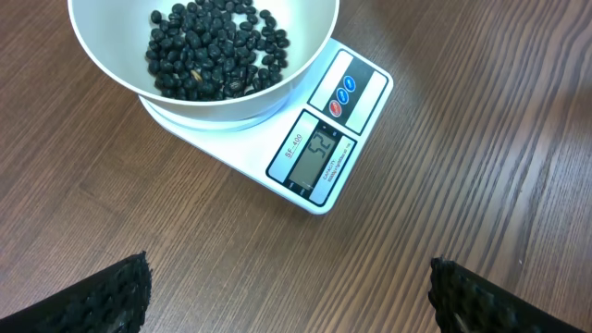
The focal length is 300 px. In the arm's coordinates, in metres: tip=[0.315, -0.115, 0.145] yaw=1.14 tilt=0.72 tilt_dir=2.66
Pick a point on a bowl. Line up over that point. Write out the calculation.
Bowl: pixel (112, 24)
Where the gripper would land: (286, 257)
Error right in the image ≈ -0.126 m
Error up in the image ≈ 0.155 m
Image right, in the arm's axes = (cos(yaw), sin(yaw)) = (cos(1.14), sin(1.14)) = (0.418, 0.909)
Image up, in the arm's axes = (-sin(yaw), cos(yaw)) = (-0.909, 0.418)
Move = error right × image right + error up × image up = -0.126 × (0.418, 0.909) + 0.155 × (-0.909, 0.418) = (-0.194, -0.050) m
Goal = tip + move = (0.315, -0.115) + (-0.194, -0.050) = (0.121, -0.165) m
Distance to move = √((-0.194)² + (-0.050)²) = 0.200 m
Already lined up (within 0.02 m)? 0.200 ≥ 0.02, so no
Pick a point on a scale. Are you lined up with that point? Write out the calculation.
Scale: pixel (292, 147)
Where the gripper would land: (286, 257)
Error right in the image ≈ 0.003 m
Error up in the image ≈ 0.089 m
Image right, in the arm's axes = (cos(yaw), sin(yaw)) = (cos(1.14), sin(1.14)) = (0.418, 0.909)
Image up, in the arm's axes = (-sin(yaw), cos(yaw)) = (-0.909, 0.418)
Move = error right × image right + error up × image up = 0.003 × (0.418, 0.909) + 0.089 × (-0.909, 0.418) = (-0.080, 0.040) m
Goal = tip + move = (0.315, -0.115) + (-0.080, 0.040) = (0.235, -0.075) m
Distance to move = √((-0.080)² + 0.040²) = 0.089 m
Lined up (within 0.02 m)? 0.089 ≥ 0.02, so no
